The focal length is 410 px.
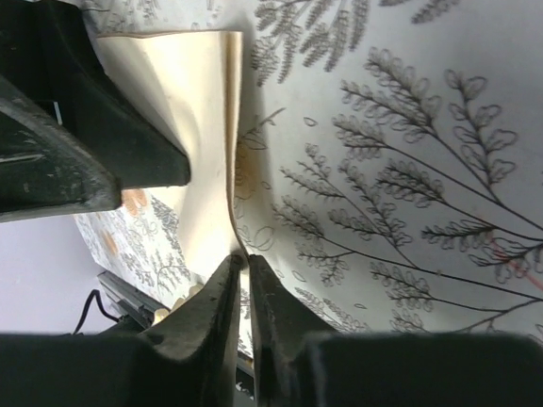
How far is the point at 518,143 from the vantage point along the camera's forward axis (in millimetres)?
73

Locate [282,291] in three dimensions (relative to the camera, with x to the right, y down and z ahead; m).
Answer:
(0.003, 0.023, 0.104)

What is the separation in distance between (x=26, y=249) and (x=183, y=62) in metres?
0.763

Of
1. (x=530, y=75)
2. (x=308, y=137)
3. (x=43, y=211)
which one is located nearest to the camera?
(x=530, y=75)

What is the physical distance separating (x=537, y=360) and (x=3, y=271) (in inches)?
34.77

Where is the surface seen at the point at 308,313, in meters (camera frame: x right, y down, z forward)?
(0.008, 0.024, 0.090)

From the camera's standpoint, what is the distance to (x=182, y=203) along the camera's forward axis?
0.205 m

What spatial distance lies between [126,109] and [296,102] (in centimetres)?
11.1

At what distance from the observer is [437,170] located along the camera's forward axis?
88mm

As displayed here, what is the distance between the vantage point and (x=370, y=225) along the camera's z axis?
0.111m

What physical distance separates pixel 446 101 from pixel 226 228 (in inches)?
4.11

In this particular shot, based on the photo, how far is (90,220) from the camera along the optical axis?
0.541 meters

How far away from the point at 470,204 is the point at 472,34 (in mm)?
33

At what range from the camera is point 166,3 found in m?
0.144

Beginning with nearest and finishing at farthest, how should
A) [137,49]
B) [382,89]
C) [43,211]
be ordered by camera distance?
[382,89]
[43,211]
[137,49]

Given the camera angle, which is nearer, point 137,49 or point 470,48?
point 470,48

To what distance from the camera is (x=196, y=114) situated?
0.159 meters

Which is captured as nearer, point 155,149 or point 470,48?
point 470,48

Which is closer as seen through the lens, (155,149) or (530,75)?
(530,75)

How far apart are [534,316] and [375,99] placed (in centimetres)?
5.5

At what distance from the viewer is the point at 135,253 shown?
386mm

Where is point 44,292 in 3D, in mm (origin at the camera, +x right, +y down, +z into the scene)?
(-447, 176, 770)

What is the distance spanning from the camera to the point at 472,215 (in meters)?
0.086
